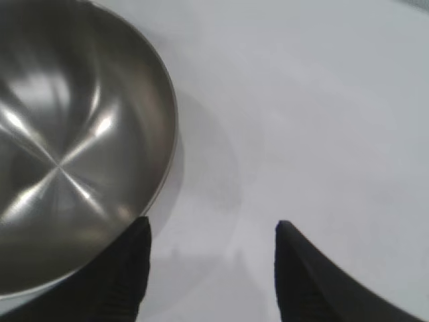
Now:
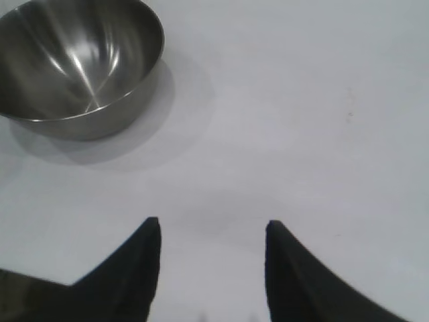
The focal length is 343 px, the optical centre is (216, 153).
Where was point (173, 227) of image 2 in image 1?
out of view
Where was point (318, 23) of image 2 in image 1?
[396, 110]
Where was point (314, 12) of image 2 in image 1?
[394, 89]
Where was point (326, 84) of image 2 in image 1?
[392, 231]
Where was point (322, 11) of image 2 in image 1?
[406, 90]
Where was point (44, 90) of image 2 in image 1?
out of view
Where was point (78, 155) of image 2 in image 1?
out of view
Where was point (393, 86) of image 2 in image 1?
out of view
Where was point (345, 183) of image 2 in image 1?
out of view
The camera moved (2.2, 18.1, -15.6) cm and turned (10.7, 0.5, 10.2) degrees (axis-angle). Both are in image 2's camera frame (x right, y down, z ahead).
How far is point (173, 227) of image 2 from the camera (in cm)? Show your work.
Same point in image 1: out of view, so can't triangulate
Estimated depth ≈ 34.2 cm
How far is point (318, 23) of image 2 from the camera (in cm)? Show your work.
Same point in image 1: (396, 110)
Lens distortion: small
Corrected for the turn = (396, 110) rotated by (-10.7, -0.5, -10.2) degrees = (385, 144)
Parallax in y = 144 − 23 = 121 px
Pixels from centre = 144 − 153 = -9 px
Depth = (focal length × move down − pixels from centre × move ahead) ÷ parallax = (343 × 18.1 − (-9) × (-15.6)) ÷ 121 = (6208.3 − 140.4) ÷ 121 = 6067.9 ÷ 121 = 50.1 cm
